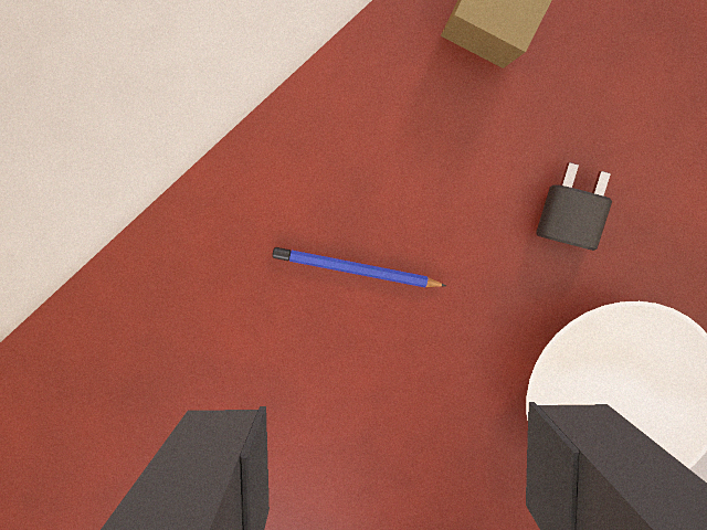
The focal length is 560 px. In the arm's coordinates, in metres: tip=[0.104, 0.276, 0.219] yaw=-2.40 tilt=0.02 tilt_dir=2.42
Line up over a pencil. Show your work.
Pencil: at (355, 267)
Spot straight below the gripper: (359, 263)
Offset right in the image ≈ -0.003 m
Offset up in the image ≈ -0.003 m
Image right, in the arm's axes = (cos(yaw), sin(yaw)) = (cos(-2.40), sin(-2.40)) = (-0.737, -0.675)
Image up, in the arm's axes = (-sin(yaw), cos(yaw)) = (0.675, -0.737)
Move = offset right * image right + offset up * image up = -0.003 * (-0.737, -0.675) + (-0.003) * (0.675, -0.737) = (0.000, 0.004) m
New position = tip + move = (0.104, 0.276) + (0.000, 0.004) = (0.104, 0.280) m
Length of the move = sqrt(0.000^2 + 0.004^2) = 0.004 m
Lined up to begin with (within 0.02 m)? 0.004 < 0.02, so yes
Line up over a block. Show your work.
Block: at (495, 27)
Spot straight below the gripper: (359, 263)
Offset right in the image ≈ 0.078 m
Offset up in the image ≈ 0.141 m
Image right, in the arm's axes = (cos(yaw), sin(yaw)) = (cos(-2.40), sin(-2.40)) = (-0.737, -0.675)
Image up, in the arm's axes = (-sin(yaw), cos(yaw)) = (0.675, -0.737)
Move = offset right * image right + offset up * image up = 0.078 * (-0.737, -0.675) + 0.141 * (0.675, -0.737) = (0.038, -0.157) m
New position = tip + move = (0.104, 0.276) + (0.038, -0.157) = (0.142, 0.119) m
Length of the move = sqrt(0.038^2 + (-0.157)^2) = 0.162 m
Lined up to begin with (within 0.02 m)? 0.162 >= 0.02, so no
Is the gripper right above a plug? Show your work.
Plug: at (576, 211)
Spot straight below the gripper: (359, 263)
Offset right in the image ≈ 0.139 m
Offset up in the image ≈ 0.034 m
Image right, in the arm's axes = (cos(yaw), sin(yaw)) = (cos(-2.40), sin(-2.40)) = (-0.737, -0.675)
Image up, in the arm's axes = (-sin(yaw), cos(yaw)) = (0.675, -0.737)
Move = offset right * image right + offset up * image up = 0.139 * (-0.737, -0.675) + 0.034 * (0.675, -0.737) = (-0.079, -0.119) m
New position = tip + move = (0.104, 0.276) + (-0.079, -0.119) = (0.025, 0.157) m
Length of the move = sqrt((-0.079)^2 + (-0.119)^2) = 0.143 m
Lined up (within 0.02 m)? 0.143 >= 0.02, so no
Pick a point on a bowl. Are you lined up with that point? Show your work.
Bowl: at (632, 372)
Spot straight below the gripper: (359, 263)
Offset right in the image ≈ 0.193 m
Offset up in the image ≈ -0.081 m
Image right, in the arm's axes = (cos(yaw), sin(yaw)) = (cos(-2.40), sin(-2.40)) = (-0.737, -0.675)
Image up, in the arm's axes = (-sin(yaw), cos(yaw)) = (0.675, -0.737)
Move = offset right * image right + offset up * image up = 0.193 * (-0.737, -0.675) + (-0.081) * (0.675, -0.737) = (-0.197, -0.071) m
New position = tip + move = (0.104, 0.276) + (-0.197, -0.071) = (-0.093, 0.205) m
Length of the move = sqrt((-0.197)^2 + (-0.071)^2) = 0.209 m
Lined up (within 0.02 m)? 0.209 >= 0.02, so no
